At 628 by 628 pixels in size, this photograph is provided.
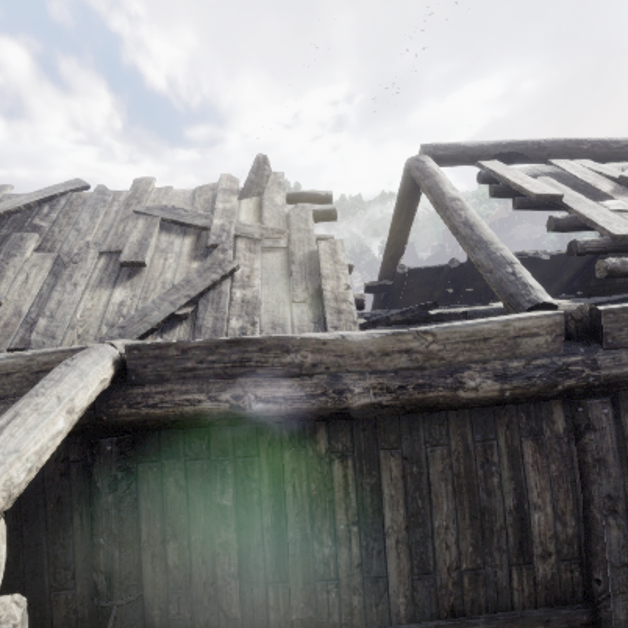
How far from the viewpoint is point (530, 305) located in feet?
18.3

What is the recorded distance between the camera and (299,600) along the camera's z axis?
4.73 m

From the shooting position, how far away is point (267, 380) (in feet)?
15.9

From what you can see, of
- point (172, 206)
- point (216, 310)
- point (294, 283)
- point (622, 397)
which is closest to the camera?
point (622, 397)

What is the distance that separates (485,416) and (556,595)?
1909 millimetres

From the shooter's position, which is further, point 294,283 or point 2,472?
point 294,283

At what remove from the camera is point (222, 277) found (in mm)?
6594

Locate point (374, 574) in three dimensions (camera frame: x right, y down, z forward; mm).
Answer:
(584, 2578, 4831)

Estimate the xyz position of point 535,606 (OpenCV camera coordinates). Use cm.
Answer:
(218, 291, 492)

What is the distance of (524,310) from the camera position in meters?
5.61

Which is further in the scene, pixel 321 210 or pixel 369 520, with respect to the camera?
pixel 321 210

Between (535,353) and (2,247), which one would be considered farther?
(2,247)

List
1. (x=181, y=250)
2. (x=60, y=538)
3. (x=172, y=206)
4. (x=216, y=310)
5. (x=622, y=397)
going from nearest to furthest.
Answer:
(x=60, y=538), (x=622, y=397), (x=216, y=310), (x=181, y=250), (x=172, y=206)

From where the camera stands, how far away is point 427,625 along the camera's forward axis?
4792mm

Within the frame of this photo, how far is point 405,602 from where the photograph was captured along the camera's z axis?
4.83 m

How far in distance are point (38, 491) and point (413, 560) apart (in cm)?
373

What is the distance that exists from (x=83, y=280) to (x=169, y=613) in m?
4.32

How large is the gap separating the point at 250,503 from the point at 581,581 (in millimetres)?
3364

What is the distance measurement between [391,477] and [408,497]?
10.3 inches

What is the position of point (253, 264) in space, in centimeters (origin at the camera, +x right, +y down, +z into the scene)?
(-87, -68, 705)

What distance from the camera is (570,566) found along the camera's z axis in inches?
195

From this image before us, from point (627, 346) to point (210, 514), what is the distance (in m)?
4.44

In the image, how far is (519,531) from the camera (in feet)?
16.2
